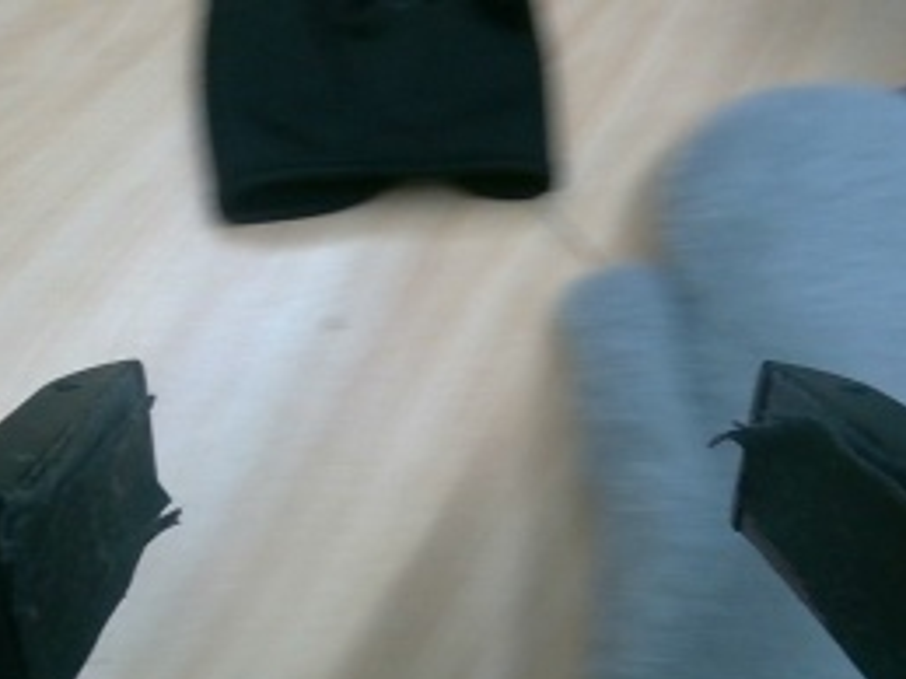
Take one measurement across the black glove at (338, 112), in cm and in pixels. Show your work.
Actual span ≈ 8.8 cm
Endpoints: (208, 112), (543, 112)
Span in pixels = 543 − 208 = 335 px
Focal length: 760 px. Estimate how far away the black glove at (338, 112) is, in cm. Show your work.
Depth = focal length × actual span / span in pixels = 760 × 8.8 / 335 = 20.0 cm
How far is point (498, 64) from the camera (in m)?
0.203
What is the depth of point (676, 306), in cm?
18.4
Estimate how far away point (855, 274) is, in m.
0.173
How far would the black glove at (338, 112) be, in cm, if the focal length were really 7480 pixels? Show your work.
Depth = focal length × actual span / span in pixels = 7480 × 8.8 / 335 = 196.5 cm
